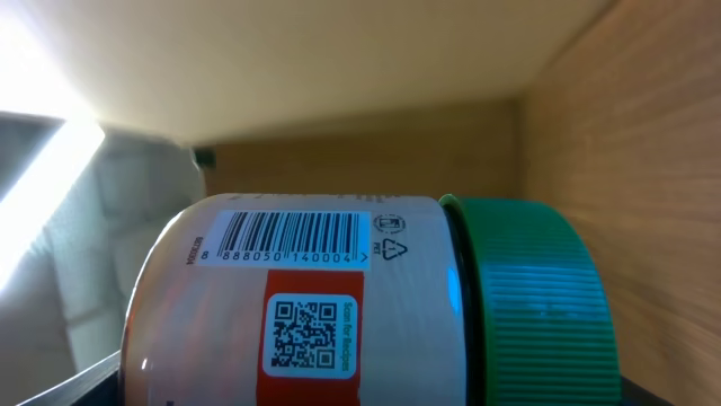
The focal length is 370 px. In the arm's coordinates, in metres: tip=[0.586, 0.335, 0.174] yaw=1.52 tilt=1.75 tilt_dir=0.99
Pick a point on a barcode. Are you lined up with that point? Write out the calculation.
Barcode: pixel (256, 237)
Spot straight below the gripper: right of the picture
Offset right in the picture ≈ -0.029 m
Offset up in the picture ≈ -0.025 m
Picture right, in the arm's axes = (cos(yaw), sin(yaw)) = (cos(1.52), sin(1.52)) = (0.051, 0.999)
Picture up, in the arm's axes = (-sin(yaw), cos(yaw)) = (-0.999, 0.051)
Move = offset right × picture right + offset up × picture up = -0.029 × (0.051, 0.999) + (-0.025) × (-0.999, 0.051) = (0.023, -0.030) m
Target = tip + move = (0.586, 0.335) + (0.023, -0.030) = (0.609, 0.305) m
Length of the move = √(0.023² + (-0.030)²) = 0.038 m
Lined up (within 0.02 m)? 0.038 ≥ 0.02, so no
